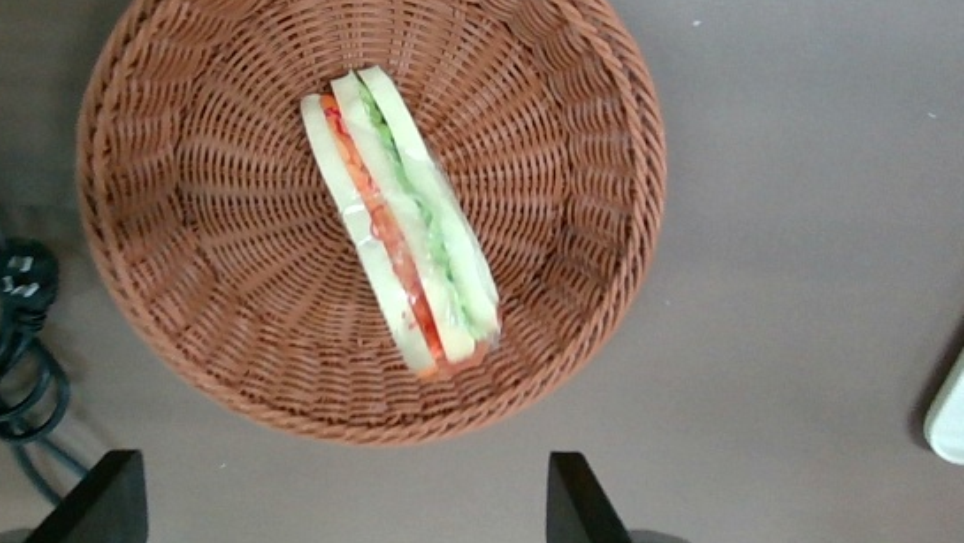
As seen in the photo, from the basket near (202, 214) the gripper is off to the right.
Moving the sandwich over to the basket near (202, 214) requires a horizontal shift in the frame to the left.
